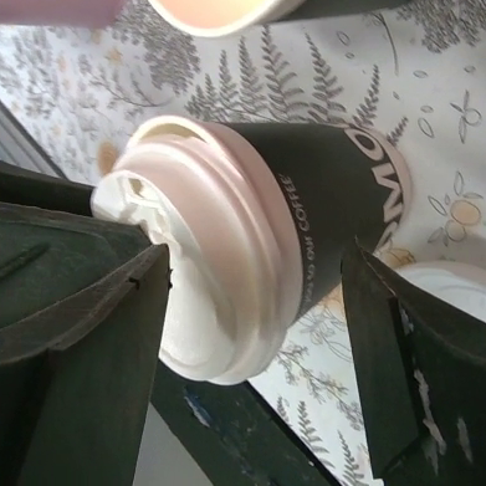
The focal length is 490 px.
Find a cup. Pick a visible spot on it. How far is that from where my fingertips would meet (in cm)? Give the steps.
Where the fingertips would meet: at (255, 256), depth ≈ 14.9 cm
Cup: at (255, 205), depth ≈ 14.3 cm
Ahead = object depth - fingertip depth = 14.3 - 14.9 = -0.6 cm
Right of the fingertips ≈ 0.0 cm
Down from the fingertips ≈ -1.5 cm
Distance = sqrt(ahead^2 + right^2 + down^2) = sqrt((-0.6)^2 + 0.0^2 + (-1.5)^2) = 1.6 cm
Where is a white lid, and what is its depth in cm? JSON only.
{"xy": [479, 292], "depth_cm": 20.2}
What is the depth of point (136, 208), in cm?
16.0
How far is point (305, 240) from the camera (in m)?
0.156
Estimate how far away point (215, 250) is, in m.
0.141
